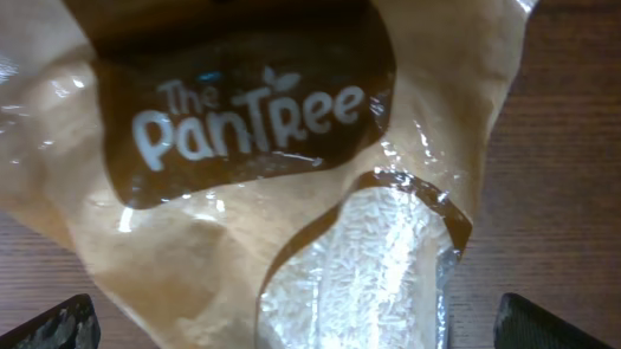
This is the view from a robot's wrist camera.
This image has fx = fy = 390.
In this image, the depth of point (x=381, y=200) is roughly 10 centimeters.
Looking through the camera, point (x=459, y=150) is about 10 centimeters away.
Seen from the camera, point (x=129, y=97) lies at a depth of 9 centimeters.
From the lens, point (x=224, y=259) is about 10 centimeters away.
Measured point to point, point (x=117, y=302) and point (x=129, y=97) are 5 centimeters apart.
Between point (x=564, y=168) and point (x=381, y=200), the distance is 7 centimeters.
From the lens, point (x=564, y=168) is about 13 centimeters away.
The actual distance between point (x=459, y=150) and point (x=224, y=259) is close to 7 centimeters.
